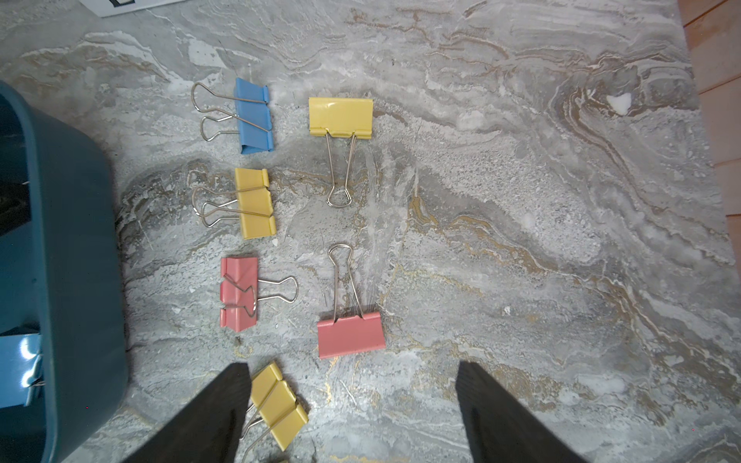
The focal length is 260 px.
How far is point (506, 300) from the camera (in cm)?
21.7
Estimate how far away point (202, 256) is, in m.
0.215
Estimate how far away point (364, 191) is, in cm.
22.0
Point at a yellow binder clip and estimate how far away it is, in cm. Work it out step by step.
Location: (253, 200)
Opposite edges: (194, 211), (271, 199)
Size in the image = √((271 - 194)² + (211 - 199)²) = 78 px
Real size ≈ 6.7 cm
Distance from the camera = focal length · real size / size in the image = 260 · 6.7 / 78 = 22.3 cm
